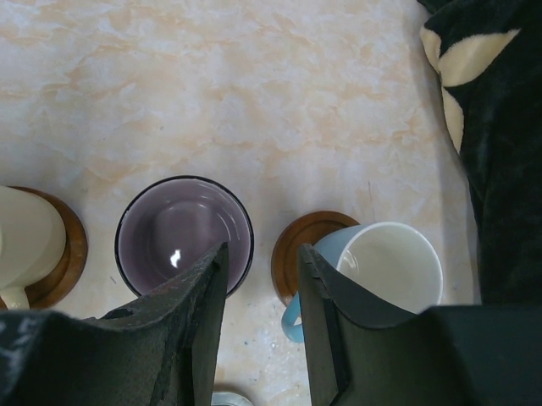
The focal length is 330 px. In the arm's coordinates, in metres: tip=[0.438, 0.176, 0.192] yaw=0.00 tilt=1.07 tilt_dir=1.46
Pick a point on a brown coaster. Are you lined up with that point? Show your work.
Brown coaster: pixel (311, 227)
Spot straight below the gripper: (240, 256)
Gap right in the image ≈ 0.078 m
Gap up in the image ≈ 0.031 m
Image right, in the arm's axes = (cos(yaw), sin(yaw)) = (cos(0.00), sin(0.00)) = (1.000, 0.000)
Image up, in the arm's axes = (-sin(yaw), cos(yaw)) = (0.000, 1.000)
Move = gap right × image right + gap up × image up = 0.078 × (1.000, 0.000) + 0.031 × (0.000, 1.000) = (0.078, 0.031) m
Goal = tip + move = (0.438, 0.176) + (0.078, 0.031) = (0.516, 0.207) m
Distance to move = √(0.078² + 0.031²) = 0.084 m
Lined up (within 0.02 m)? 0.084 ≥ 0.02, so no
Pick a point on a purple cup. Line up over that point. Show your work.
Purple cup: pixel (181, 216)
Spot straight below the gripper: (240, 256)
Gap right in the image ≈ -0.044 m
Gap up in the image ≈ 0.038 m
Image right, in the arm's axes = (cos(yaw), sin(yaw)) = (cos(0.00), sin(0.00)) = (1.000, 0.000)
Image up, in the arm's axes = (-sin(yaw), cos(yaw)) = (0.000, 1.000)
Move = gap right × image right + gap up × image up = -0.044 × (1.000, 0.000) + 0.038 × (0.000, 1.000) = (-0.044, 0.038) m
Goal = tip + move = (0.438, 0.176) + (-0.044, 0.038) = (0.394, 0.214) m
Distance to move = √((-0.044)² + 0.038²) = 0.058 m
Lined up before the move (within 0.02 m)? 0.058 ≥ 0.02, so no
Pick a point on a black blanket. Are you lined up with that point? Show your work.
Black blanket: pixel (483, 44)
Spot straight below the gripper: (240, 256)
Gap right in the image ≈ 0.231 m
Gap up in the image ≈ 0.205 m
Image right, in the arm's axes = (cos(yaw), sin(yaw)) = (cos(0.00), sin(0.00)) = (1.000, 0.000)
Image up, in the arm's axes = (-sin(yaw), cos(yaw)) = (0.000, 1.000)
Move = gap right × image right + gap up × image up = 0.231 × (1.000, 0.000) + 0.205 × (0.000, 1.000) = (0.231, 0.205) m
Goal = tip + move = (0.438, 0.176) + (0.231, 0.205) = (0.669, 0.381) m
Distance to move = √(0.231² + 0.205²) = 0.309 m
Lined up (within 0.02 m)? 0.309 ≥ 0.02, so no
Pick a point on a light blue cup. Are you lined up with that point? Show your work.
Light blue cup: pixel (400, 270)
Spot straight below the gripper: (240, 256)
Gap right in the image ≈ 0.131 m
Gap up in the image ≈ -0.009 m
Image right, in the arm's axes = (cos(yaw), sin(yaw)) = (cos(0.00), sin(0.00)) = (1.000, 0.000)
Image up, in the arm's axes = (-sin(yaw), cos(yaw)) = (0.000, 1.000)
Move = gap right × image right + gap up × image up = 0.131 × (1.000, 0.000) + (-0.009) × (0.000, 1.000) = (0.131, -0.009) m
Goal = tip + move = (0.438, 0.176) + (0.131, -0.009) = (0.569, 0.167) m
Distance to move = √(0.131² + (-0.009)²) = 0.131 m
Lined up (within 0.02 m)? 0.131 ≥ 0.02, so no
